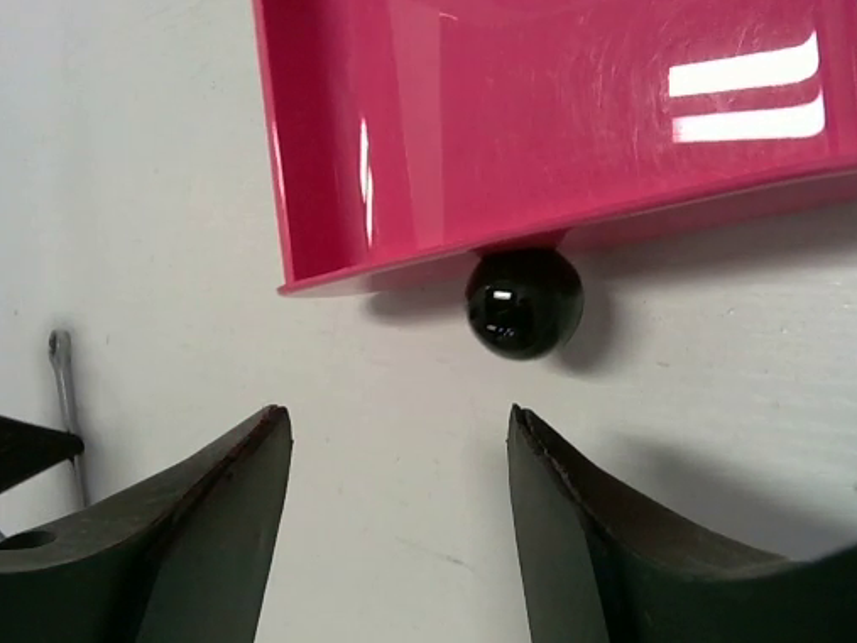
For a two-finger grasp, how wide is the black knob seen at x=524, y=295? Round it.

3 centimetres.

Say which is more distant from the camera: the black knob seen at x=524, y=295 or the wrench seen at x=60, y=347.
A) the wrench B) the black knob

A

